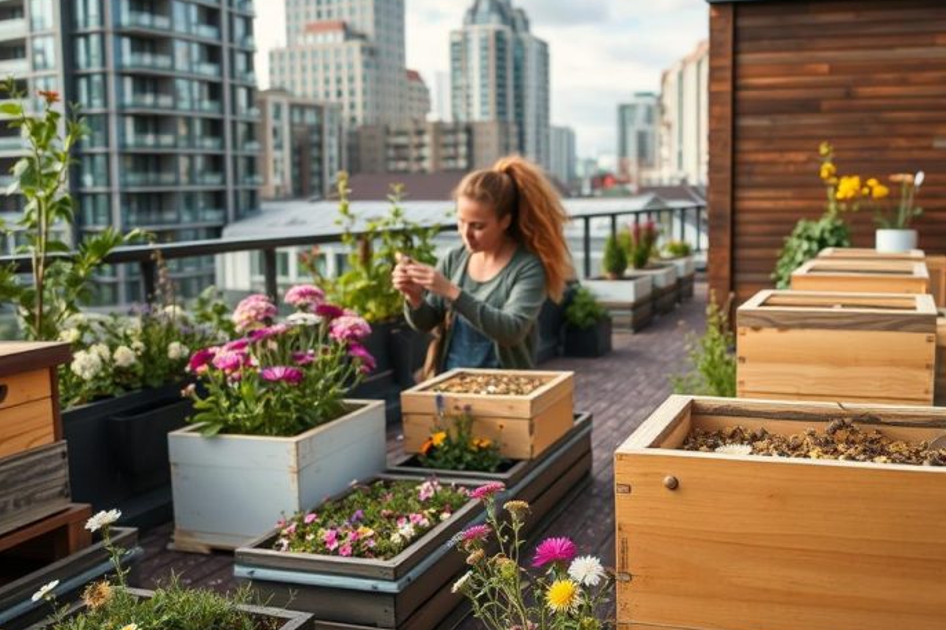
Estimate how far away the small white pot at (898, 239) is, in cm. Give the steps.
Endpoints: (874, 241), (918, 241)
True span ~ 27.6 cm
Span in the image = 918 - 874 = 44 px
Focal length ~ 1040 px
Distance from the camera = focal length * true span / span in the image = 1040 * 27.6 / 44 = 652.4 cm
